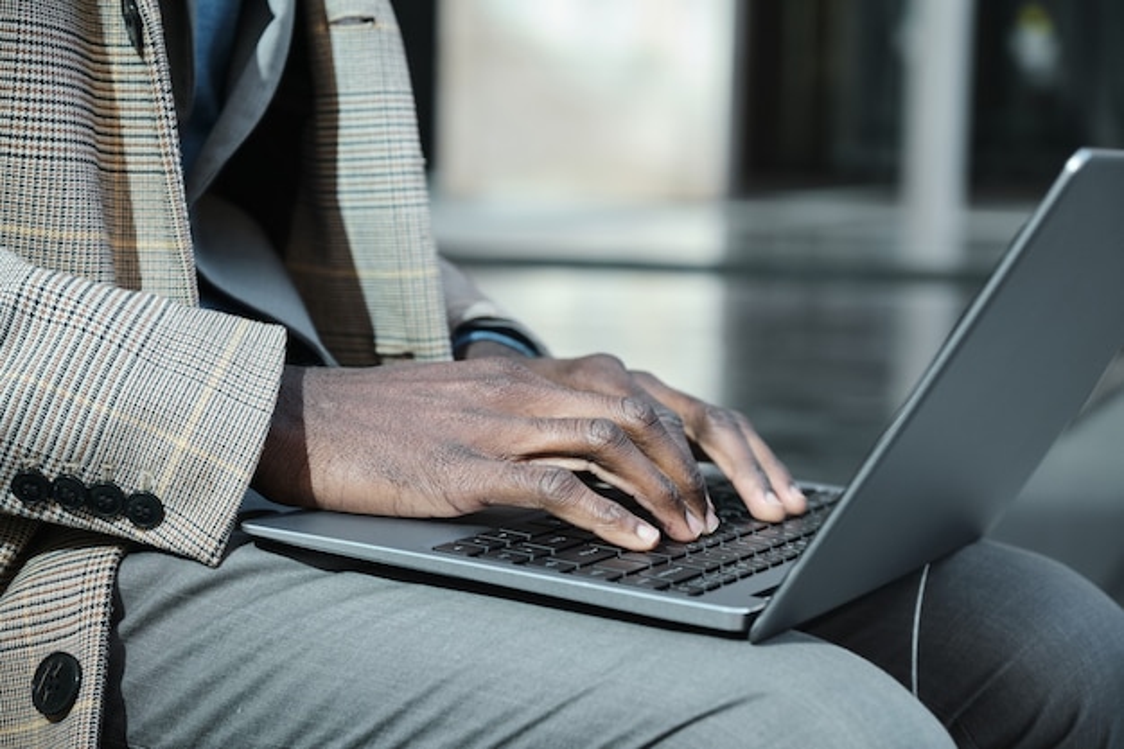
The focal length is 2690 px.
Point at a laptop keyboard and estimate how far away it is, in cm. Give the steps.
Pixel: (661, 561)
Endpoints: (435, 550), (808, 539)
Apparent span = √((808 − 435)² + (550 − 539)²) = 373 px
Actual span ≈ 14.3 cm
Depth = focal length × actual span / apparent span = 2690 × 14.3 / 373 = 103.1 cm
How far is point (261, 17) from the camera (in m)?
1.242
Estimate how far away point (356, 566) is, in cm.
104.4
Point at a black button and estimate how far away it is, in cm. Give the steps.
Pixel: (56, 685)
Endpoints: (47, 717), (67, 652)
Apparent span = √((67 − 47)² + (717 − 652)²) = 68 px
Actual span ≈ 2.6 cm
Depth = focal length × actual span / apparent span = 2690 × 2.6 / 68 = 102.9 cm
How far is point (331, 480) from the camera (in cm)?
107.1
